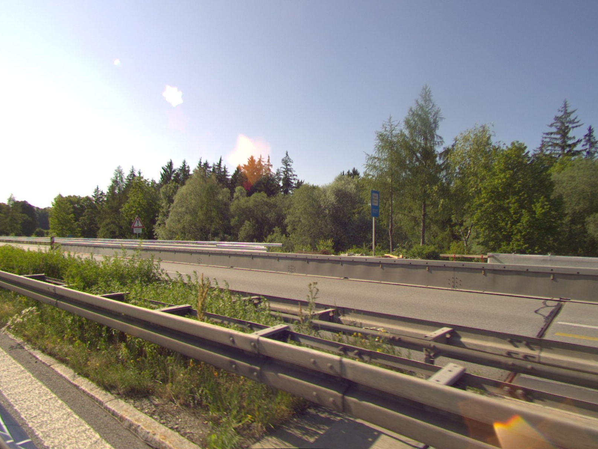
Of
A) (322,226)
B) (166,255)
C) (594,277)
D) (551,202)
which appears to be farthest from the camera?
(322,226)

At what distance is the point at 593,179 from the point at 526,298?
2426cm

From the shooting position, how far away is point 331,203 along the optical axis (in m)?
40.8

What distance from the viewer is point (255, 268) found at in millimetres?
15411

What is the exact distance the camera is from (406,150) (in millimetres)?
22922

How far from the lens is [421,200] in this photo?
23.5m

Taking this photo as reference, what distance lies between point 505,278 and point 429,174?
38.8 ft

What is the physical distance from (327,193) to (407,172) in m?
18.9

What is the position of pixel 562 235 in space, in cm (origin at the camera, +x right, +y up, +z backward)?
(1159, -49, -1675)

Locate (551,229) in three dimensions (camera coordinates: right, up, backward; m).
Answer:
(10.86, -0.22, -16.36)

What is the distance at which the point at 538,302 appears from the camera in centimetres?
852

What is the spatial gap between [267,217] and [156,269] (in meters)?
37.4

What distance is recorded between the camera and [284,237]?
154 feet

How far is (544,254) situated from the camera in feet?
48.4

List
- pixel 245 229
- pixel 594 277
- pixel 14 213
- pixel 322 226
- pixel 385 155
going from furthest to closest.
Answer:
pixel 14 213
pixel 245 229
pixel 322 226
pixel 385 155
pixel 594 277

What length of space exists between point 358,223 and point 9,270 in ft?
113

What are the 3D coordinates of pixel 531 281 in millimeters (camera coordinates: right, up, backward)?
(5642, -1355, -9230)

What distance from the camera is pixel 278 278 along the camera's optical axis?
1270 cm

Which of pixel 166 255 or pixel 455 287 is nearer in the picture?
pixel 455 287

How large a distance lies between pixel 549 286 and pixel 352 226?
1266 inches

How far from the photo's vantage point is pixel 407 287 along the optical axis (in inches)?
421

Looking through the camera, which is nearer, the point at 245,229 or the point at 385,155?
the point at 385,155
